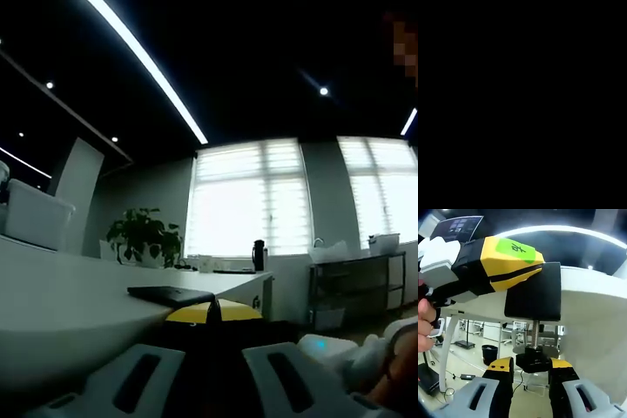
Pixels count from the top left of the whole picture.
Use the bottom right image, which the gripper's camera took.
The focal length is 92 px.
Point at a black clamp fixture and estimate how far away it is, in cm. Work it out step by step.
Location: (533, 296)
Edge pixels: (511, 317), (560, 317)
Span in pixels = 560 - 511 = 49 px
True span: about 4.1 cm
Depth = focal length * true span / span in pixels = 92 * 4.1 / 49 = 7.7 cm
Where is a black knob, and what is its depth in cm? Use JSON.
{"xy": [535, 361], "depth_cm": 8.8}
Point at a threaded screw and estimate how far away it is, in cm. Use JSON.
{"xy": [536, 334], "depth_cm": 9.6}
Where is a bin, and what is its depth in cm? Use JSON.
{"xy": [489, 353], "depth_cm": 112.7}
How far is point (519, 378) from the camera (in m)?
0.900
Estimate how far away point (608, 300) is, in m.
0.077
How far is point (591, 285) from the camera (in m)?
0.068
